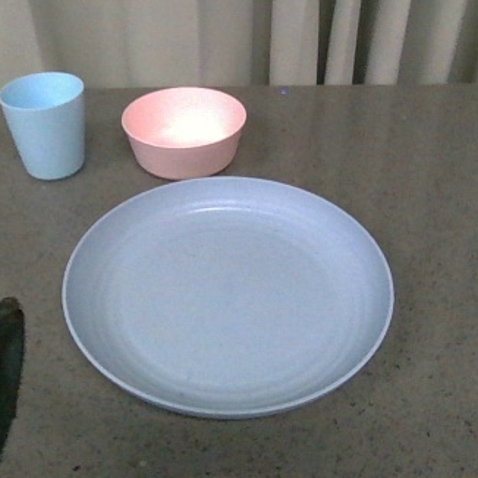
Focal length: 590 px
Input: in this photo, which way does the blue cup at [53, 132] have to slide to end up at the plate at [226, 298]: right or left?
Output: right
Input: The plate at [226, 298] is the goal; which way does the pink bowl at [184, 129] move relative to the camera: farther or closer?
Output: closer
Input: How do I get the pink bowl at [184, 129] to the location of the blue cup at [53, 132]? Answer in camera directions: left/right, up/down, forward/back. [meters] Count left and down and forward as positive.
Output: (+0.113, +0.010, -0.089)
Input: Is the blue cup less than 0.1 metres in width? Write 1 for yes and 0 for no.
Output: 1
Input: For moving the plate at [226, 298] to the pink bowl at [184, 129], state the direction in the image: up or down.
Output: up
